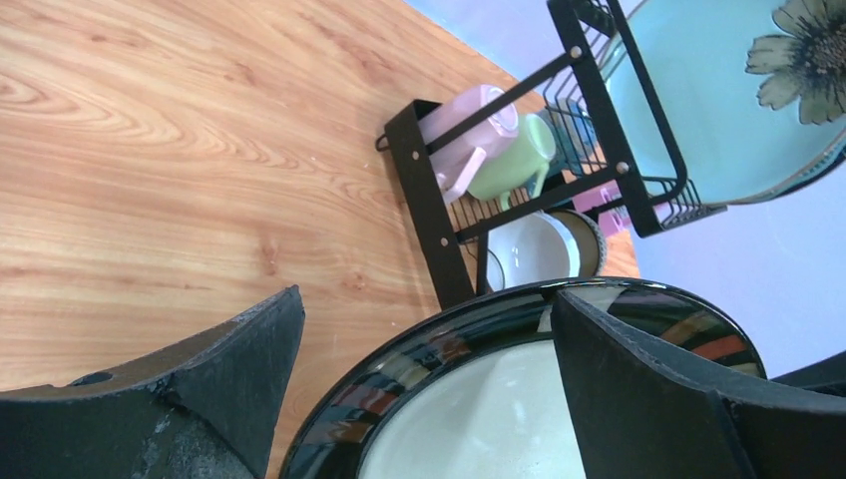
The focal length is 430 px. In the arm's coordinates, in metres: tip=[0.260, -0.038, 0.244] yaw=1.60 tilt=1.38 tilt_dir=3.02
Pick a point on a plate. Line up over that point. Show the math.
Plate: at (753, 147)
Where the gripper would land: (218, 371)
Error right in the picture: about 0.311 m
Error up in the picture: about 0.185 m
Picture right, in the arm's axes = (cos(yaw), sin(yaw)) = (cos(1.60), sin(1.60)) = (-0.029, 1.000)
Picture up, in the arm's axes = (-sin(yaw), cos(yaw)) = (-1.000, -0.029)
Move = error right * picture right + error up * picture up = 0.311 * (-0.029, 1.000) + 0.185 * (-1.000, -0.029) = (-0.194, 0.306) m
New position = tip + move = (0.260, -0.038) + (-0.194, 0.306) = (0.066, 0.268) m
Length of the move = sqrt((-0.194)^2 + 0.306^2) = 0.362 m
Lined up before moving (within 0.02 m)? 0.362 >= 0.02, so no
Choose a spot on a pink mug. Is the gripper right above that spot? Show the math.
Pink mug: at (480, 145)
Where the gripper would land: (218, 371)
Error right in the picture: about 0.169 m
Error up in the picture: about 0.223 m
Picture right, in the arm's axes = (cos(yaw), sin(yaw)) = (cos(1.60), sin(1.60)) = (-0.029, 1.000)
Picture up, in the arm's axes = (-sin(yaw), cos(yaw)) = (-1.000, -0.029)
Move = error right * picture right + error up * picture up = 0.169 * (-0.029, 1.000) + 0.223 * (-1.000, -0.029) = (-0.228, 0.163) m
New position = tip + move = (0.260, -0.038) + (-0.228, 0.163) = (0.032, 0.125) m
Length of the move = sqrt((-0.228)^2 + 0.163^2) = 0.280 m
Lined up (within 0.02 m)? 0.280 >= 0.02, so no
